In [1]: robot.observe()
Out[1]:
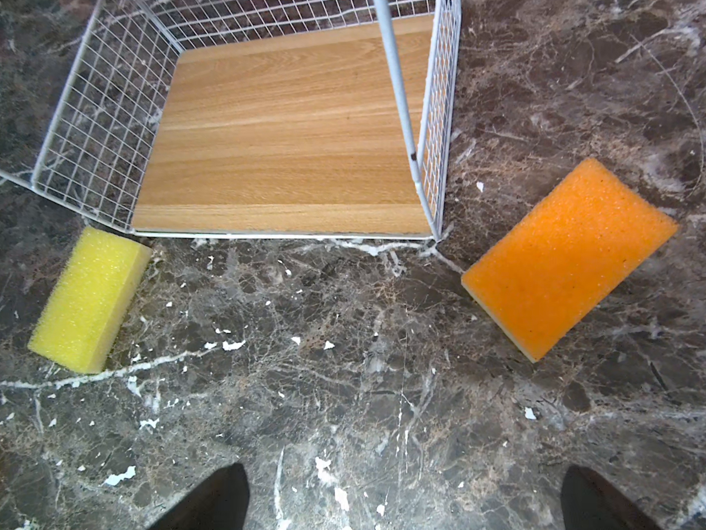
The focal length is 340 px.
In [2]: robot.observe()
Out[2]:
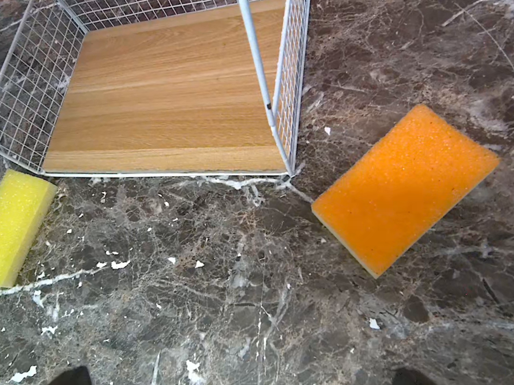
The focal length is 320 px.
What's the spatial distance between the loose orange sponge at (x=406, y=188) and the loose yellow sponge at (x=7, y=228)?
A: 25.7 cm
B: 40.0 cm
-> B
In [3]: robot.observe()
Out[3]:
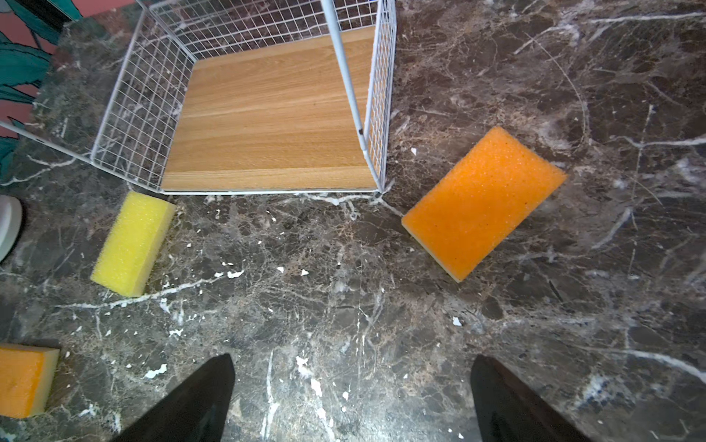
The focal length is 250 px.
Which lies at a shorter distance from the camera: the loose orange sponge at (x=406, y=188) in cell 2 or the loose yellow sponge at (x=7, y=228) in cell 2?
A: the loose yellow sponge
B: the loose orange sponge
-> B
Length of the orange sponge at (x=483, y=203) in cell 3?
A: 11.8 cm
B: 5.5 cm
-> A
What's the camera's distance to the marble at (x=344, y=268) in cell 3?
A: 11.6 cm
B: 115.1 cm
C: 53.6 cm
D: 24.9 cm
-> D
